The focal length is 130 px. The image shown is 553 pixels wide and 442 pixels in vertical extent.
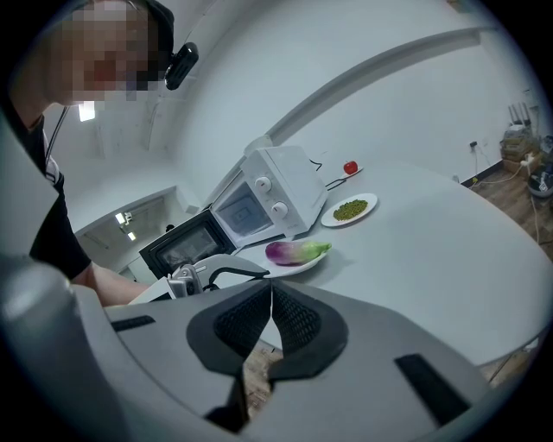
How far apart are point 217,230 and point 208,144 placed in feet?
5.67

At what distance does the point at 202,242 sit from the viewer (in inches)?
20.94

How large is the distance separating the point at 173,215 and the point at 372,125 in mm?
4779

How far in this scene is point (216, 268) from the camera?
179mm

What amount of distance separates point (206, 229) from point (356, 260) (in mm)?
577

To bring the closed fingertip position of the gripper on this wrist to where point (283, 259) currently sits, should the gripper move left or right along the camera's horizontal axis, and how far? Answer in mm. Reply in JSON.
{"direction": "right", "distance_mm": 24}

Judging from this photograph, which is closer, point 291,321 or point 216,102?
point 291,321

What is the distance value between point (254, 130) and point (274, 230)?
1339mm

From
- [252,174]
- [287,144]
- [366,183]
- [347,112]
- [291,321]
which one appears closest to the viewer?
[291,321]

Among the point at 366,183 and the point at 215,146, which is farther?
the point at 215,146

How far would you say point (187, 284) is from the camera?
0.458 ft

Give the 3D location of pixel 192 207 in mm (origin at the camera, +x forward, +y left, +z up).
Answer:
(2446, 1694, 217)

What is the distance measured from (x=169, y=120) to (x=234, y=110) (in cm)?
166.7

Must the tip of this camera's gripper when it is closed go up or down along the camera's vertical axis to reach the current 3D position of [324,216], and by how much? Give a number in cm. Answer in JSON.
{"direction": "up", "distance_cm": 5.8}

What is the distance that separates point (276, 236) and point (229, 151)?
156.9 cm

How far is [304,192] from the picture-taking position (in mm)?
367

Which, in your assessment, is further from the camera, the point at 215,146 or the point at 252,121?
the point at 215,146

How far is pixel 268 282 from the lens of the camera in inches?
4.06

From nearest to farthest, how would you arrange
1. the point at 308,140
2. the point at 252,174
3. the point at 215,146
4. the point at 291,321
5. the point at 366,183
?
the point at 291,321 → the point at 252,174 → the point at 366,183 → the point at 308,140 → the point at 215,146

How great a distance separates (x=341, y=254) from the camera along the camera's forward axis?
0.665 feet

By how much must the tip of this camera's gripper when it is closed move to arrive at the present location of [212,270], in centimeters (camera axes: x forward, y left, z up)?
(6.9, 8.5, -2.5)

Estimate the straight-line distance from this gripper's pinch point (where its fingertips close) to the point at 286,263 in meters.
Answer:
0.13

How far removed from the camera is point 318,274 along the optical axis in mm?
195

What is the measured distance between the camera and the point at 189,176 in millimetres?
2251

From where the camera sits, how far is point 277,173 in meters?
0.30

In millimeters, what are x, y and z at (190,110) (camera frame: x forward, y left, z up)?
(1527, 1340, 1719)

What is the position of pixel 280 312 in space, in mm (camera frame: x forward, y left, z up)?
(87, -5, -71)
